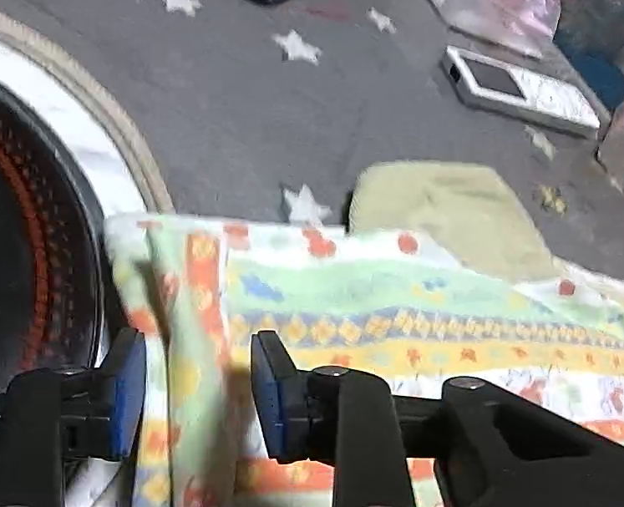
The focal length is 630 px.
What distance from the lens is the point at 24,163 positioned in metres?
0.222

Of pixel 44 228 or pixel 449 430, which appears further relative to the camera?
pixel 44 228

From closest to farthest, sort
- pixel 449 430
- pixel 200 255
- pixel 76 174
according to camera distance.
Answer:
pixel 449 430, pixel 200 255, pixel 76 174

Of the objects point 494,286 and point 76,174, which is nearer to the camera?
point 76,174

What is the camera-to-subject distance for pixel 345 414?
0.097 meters

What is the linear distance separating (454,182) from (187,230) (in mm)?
150

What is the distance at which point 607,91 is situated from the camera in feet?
5.103

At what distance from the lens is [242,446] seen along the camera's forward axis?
0.575ft

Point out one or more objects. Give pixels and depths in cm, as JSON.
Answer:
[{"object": "grey star-patterned table", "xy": [27, 7], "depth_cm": 26.5}, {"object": "small garment", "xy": [404, 316], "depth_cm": 22.7}]

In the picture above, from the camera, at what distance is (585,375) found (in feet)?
0.882

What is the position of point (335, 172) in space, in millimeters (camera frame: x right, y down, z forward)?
(12, -39, 299)

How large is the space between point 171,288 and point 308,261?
0.055 metres

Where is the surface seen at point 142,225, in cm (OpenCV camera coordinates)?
(-6.1, -1.0, 21.8)

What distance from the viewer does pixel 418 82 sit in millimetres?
391

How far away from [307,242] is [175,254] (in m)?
0.052

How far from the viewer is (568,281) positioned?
0.296 metres

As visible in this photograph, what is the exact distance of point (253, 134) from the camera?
0.286 m

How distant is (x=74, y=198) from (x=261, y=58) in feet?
0.482
